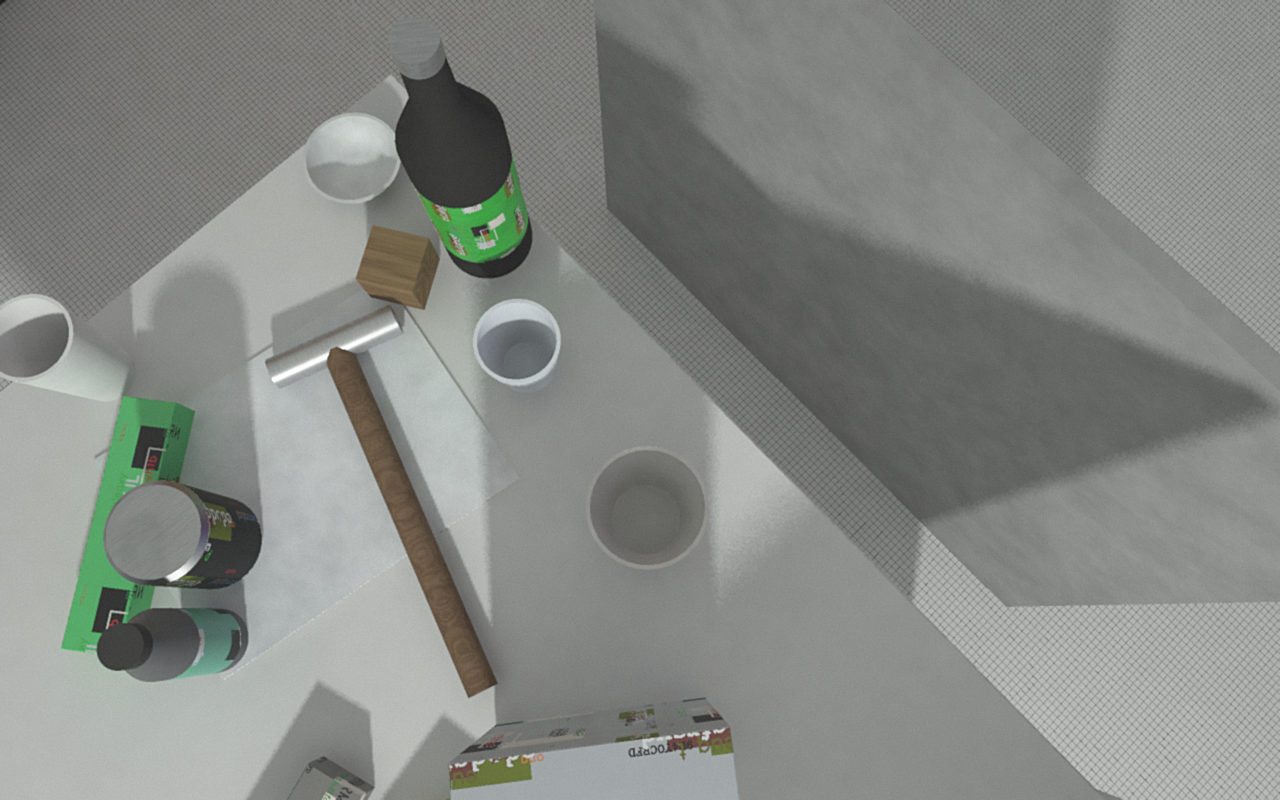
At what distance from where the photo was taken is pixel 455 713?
30.33 inches

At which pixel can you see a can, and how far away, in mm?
(181, 537), 687 mm

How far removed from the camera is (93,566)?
2.479 ft

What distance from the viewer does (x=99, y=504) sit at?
76.6 cm

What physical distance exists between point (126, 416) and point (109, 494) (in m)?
0.06

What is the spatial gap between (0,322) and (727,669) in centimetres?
60.9

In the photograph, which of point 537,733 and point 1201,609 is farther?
point 1201,609

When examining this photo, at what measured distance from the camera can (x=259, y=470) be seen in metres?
0.81

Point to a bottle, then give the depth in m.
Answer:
(174, 643), 0.664 m

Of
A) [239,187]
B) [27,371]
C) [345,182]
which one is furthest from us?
[239,187]

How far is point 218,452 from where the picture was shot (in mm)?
811

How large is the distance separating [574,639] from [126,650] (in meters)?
0.32

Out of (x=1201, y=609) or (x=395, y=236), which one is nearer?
(x=395, y=236)

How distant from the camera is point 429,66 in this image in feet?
1.85

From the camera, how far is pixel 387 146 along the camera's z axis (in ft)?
2.82

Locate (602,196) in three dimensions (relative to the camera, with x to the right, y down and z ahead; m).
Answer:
(-0.063, -0.340, 1.639)

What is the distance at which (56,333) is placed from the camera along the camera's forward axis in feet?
2.55

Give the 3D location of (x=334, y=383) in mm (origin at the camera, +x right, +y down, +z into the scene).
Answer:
(-252, -14, 810)

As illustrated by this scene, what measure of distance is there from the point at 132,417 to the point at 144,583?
0.529 feet
